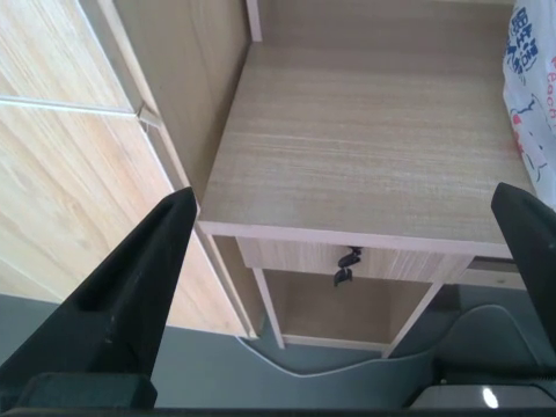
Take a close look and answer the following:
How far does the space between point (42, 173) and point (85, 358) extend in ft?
1.482

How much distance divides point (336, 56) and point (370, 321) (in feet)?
1.994

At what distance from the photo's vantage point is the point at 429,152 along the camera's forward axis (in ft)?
1.438

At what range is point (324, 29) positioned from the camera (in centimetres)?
58.4

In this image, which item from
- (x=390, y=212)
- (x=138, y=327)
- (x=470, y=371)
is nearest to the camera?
(x=138, y=327)

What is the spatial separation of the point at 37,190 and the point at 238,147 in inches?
10.00

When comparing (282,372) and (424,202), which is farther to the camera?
(282,372)

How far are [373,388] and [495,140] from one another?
0.703 meters

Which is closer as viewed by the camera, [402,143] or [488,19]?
[402,143]

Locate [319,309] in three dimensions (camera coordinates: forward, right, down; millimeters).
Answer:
(910, 96, 242)

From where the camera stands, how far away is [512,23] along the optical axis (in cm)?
46.2

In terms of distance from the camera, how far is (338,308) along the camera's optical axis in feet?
2.983

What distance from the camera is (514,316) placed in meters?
0.976

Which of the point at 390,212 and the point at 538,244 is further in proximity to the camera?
the point at 390,212

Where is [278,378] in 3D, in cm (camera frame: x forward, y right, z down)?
(94.4, 0.0, 41.9)

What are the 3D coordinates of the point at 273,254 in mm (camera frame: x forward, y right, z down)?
(472, -6, 57)

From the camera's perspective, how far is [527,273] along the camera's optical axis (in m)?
0.105

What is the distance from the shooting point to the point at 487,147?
43.8 centimetres

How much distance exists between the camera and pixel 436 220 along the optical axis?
0.385m

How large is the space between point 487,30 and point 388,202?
372 mm

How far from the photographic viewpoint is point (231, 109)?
495 mm

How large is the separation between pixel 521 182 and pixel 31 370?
1.521ft

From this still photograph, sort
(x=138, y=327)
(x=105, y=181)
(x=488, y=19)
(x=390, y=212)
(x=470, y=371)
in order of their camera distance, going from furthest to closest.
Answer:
(x=470, y=371) → (x=488, y=19) → (x=105, y=181) → (x=390, y=212) → (x=138, y=327)
